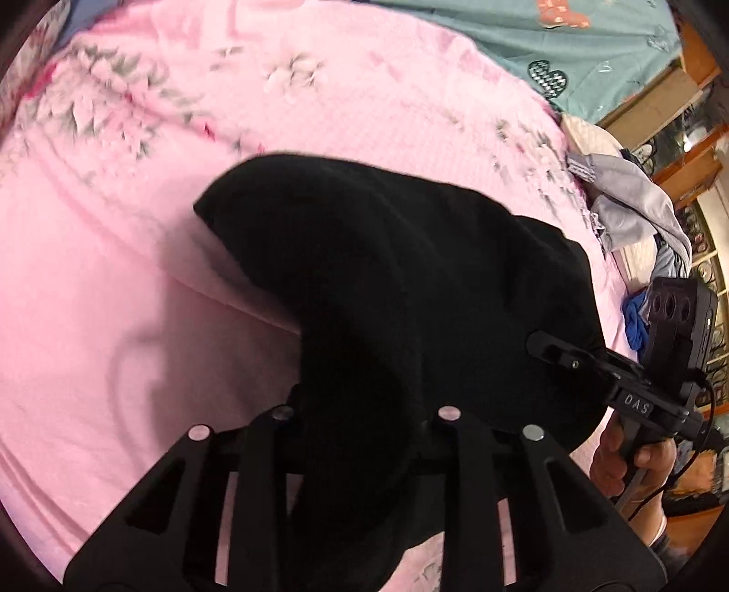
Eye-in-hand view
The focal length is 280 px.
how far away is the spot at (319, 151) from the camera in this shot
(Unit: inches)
7.1
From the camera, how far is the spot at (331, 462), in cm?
6.9
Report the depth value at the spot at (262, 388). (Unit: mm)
127
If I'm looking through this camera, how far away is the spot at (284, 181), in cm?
10.7
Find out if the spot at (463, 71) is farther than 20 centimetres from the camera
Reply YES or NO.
YES
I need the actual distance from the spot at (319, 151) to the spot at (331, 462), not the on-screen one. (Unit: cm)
18.6
